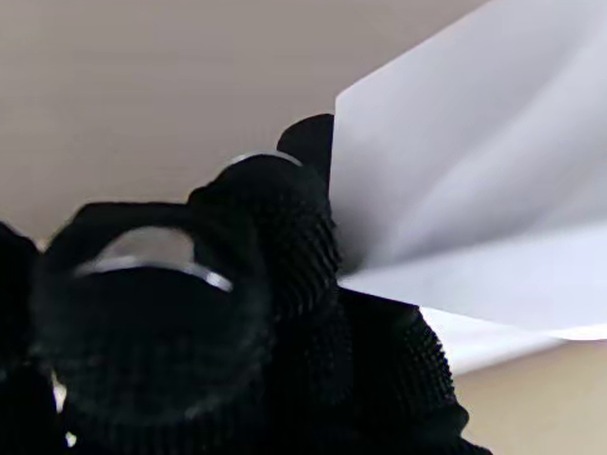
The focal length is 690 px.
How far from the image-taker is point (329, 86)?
0.27 metres

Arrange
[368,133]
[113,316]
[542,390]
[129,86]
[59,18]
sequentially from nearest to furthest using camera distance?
[113,316] < [368,133] < [59,18] < [129,86] < [542,390]

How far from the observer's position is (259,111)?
0.27 metres

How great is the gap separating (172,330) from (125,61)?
0.18 m

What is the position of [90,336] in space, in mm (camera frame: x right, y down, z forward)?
(-20, 10, 63)

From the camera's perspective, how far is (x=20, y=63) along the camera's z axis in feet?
0.71

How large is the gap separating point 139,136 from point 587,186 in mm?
228

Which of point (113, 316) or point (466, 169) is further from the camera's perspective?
point (466, 169)

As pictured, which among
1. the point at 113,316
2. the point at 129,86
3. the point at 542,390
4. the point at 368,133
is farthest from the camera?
the point at 542,390

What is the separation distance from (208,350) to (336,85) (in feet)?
0.69

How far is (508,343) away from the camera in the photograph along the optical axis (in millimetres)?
407

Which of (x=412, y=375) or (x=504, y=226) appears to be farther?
(x=412, y=375)

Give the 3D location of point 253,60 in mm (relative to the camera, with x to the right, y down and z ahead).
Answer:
(-18, -59, 239)

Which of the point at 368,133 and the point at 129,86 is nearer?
the point at 368,133

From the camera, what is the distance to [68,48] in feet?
0.70

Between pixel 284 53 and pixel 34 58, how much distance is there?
0.276 ft

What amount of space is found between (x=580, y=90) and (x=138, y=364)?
56 millimetres

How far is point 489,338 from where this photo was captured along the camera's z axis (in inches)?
15.84

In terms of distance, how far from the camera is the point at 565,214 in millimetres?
78

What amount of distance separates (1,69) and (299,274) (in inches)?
6.75

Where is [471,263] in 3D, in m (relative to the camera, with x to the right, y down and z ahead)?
(0.021, 0.004, 0.090)

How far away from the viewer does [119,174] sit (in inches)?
12.18

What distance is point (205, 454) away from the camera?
0.255ft
